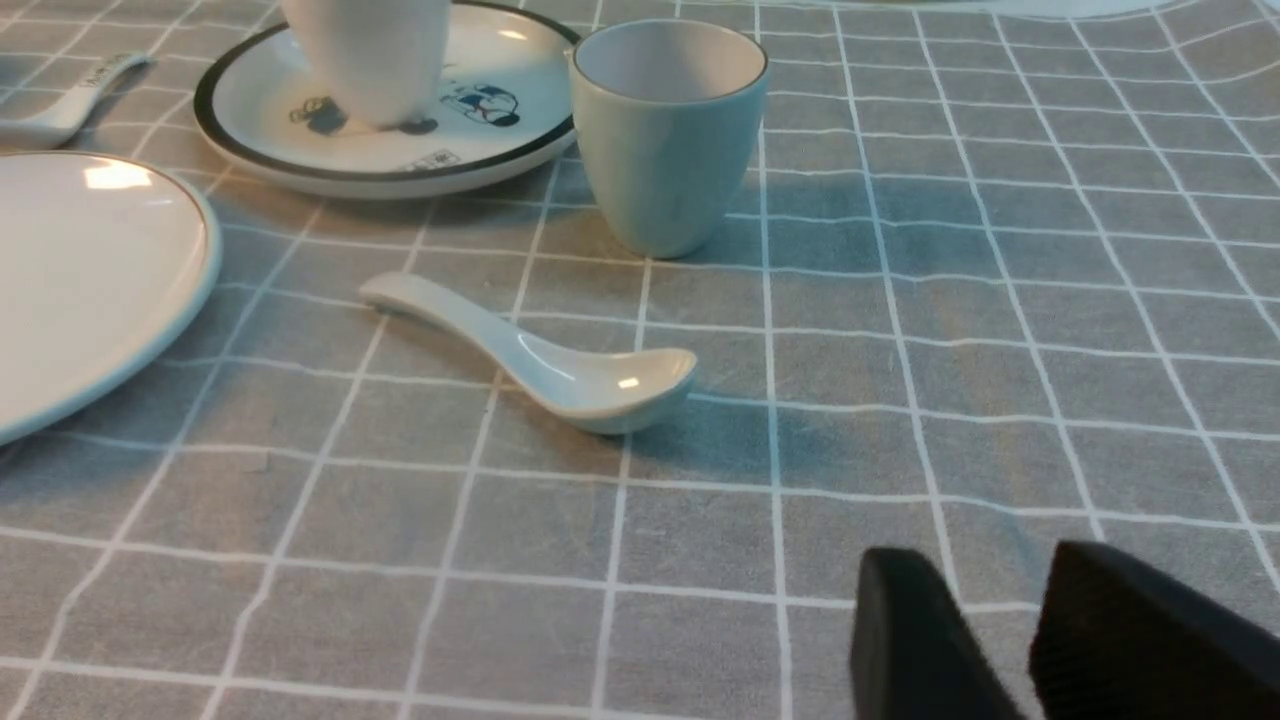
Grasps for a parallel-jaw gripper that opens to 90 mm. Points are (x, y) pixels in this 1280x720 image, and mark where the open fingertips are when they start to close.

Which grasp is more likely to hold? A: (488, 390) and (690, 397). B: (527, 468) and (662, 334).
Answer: B

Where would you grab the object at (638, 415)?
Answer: [[476, 402], [549, 326]]

